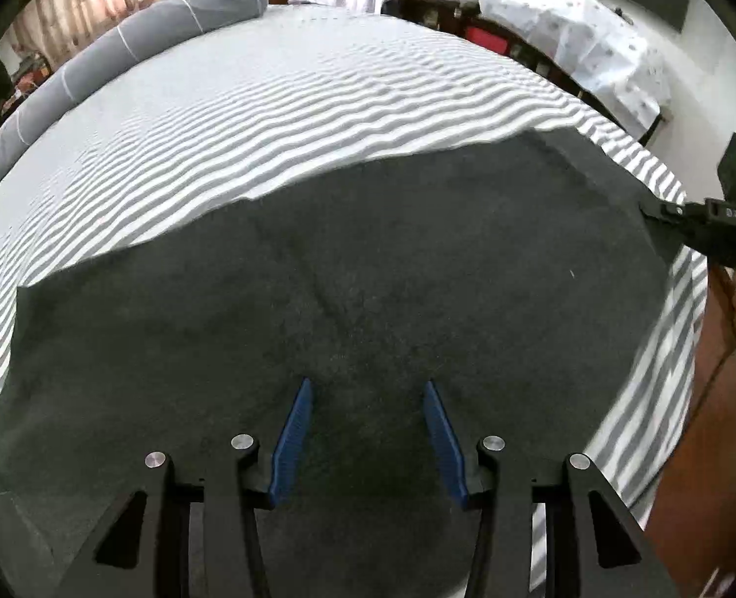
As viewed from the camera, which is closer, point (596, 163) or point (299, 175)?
point (299, 175)

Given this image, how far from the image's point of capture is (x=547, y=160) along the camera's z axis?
0.191 meters

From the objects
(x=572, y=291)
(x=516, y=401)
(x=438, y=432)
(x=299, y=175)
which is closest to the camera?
(x=438, y=432)

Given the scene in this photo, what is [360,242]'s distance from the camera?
0.464 ft

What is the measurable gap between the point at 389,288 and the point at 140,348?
121 mm

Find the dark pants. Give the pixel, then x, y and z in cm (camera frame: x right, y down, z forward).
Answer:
(345, 293), at (-0.9, -0.2, 12.8)

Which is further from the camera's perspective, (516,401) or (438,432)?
(516,401)

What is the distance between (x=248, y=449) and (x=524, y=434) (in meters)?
0.101

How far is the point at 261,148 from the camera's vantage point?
180 millimetres

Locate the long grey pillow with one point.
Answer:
[119,57]

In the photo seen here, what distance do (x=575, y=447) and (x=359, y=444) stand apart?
0.309 feet

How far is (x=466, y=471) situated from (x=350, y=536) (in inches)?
2.19

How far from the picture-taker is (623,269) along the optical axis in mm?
145

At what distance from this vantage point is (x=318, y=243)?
5.56 inches

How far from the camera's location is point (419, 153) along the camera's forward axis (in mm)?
179

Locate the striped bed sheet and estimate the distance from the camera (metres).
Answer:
[316, 121], 0.196 metres

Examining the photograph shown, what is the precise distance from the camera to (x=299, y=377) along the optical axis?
0.361 feet

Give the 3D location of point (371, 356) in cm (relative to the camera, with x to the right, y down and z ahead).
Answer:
(0.1, 2.2, 11.7)

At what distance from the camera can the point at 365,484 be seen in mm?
94

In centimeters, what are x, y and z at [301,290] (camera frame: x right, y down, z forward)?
(-2.9, -0.4, 12.9)
